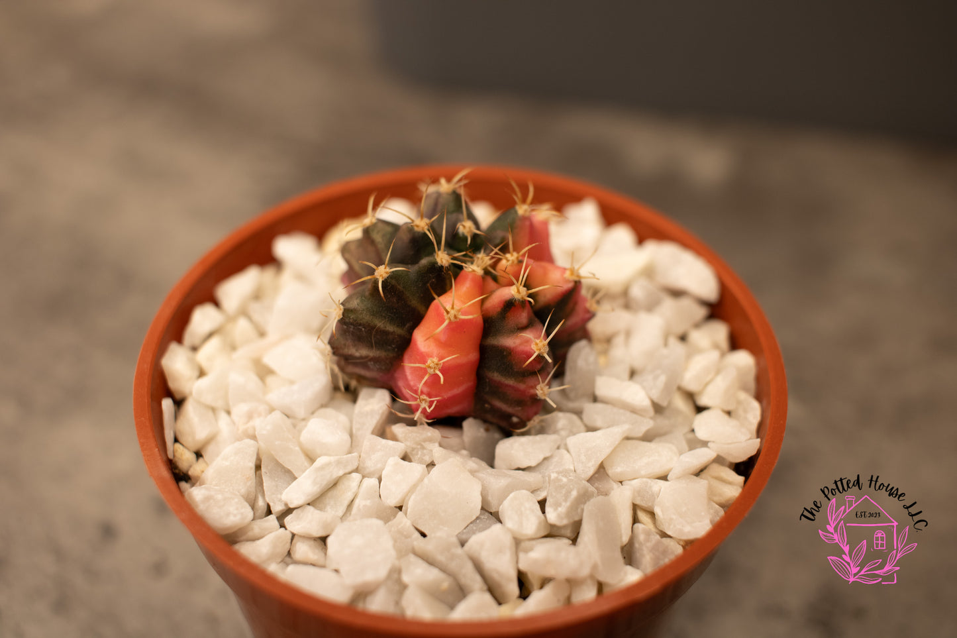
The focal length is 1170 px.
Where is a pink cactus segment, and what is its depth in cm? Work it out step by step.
Pixel: (444, 352)
Opposite edges: (427, 418), (467, 270)
Size in the image = sqrt((467 - 427)**2 + (418 - 270)**2) = 153 px
Physical size ~ 1.9 cm
Distance from the camera = focal length * physical size / size in the image = 1170 * 1.9 / 153 = 14.5 cm
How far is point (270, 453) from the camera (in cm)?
15.3
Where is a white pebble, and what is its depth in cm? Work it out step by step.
Pixel: (602, 538)
Opposite edges: (596, 496), (608, 582)
Size in the image = sqrt((608 - 596)**2 + (582 - 496)**2) = 87 px
Physical size ~ 1.0 cm
Distance from the camera = focal length * physical size / size in the image = 1170 * 1.0 / 87 = 13.4 cm
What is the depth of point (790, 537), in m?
0.202
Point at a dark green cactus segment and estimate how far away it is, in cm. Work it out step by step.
Pixel: (385, 320)
Opposite edges: (343, 371), (434, 259)
Size in the image = sqrt((434 - 343)**2 + (371 - 259)**2) = 144 px
Physical size ~ 1.8 cm
Distance from the camera = focal length * physical size / size in the image = 1170 * 1.8 / 144 = 14.6 cm
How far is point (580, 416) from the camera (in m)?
0.162
